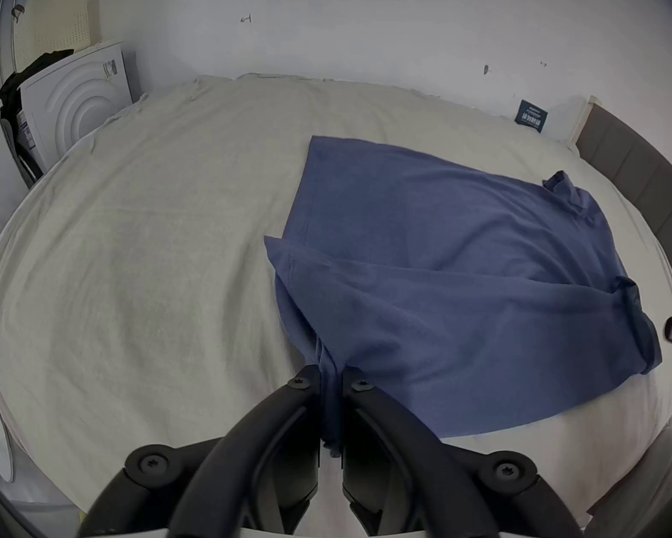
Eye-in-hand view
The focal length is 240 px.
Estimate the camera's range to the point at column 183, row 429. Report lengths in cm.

12.0 cm

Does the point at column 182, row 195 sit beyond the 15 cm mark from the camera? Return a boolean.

True

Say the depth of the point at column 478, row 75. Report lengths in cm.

67.0 cm

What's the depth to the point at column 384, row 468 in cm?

5.5 cm

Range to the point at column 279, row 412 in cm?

7.0 cm

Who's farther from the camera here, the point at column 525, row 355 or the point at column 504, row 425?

The point at column 525, row 355

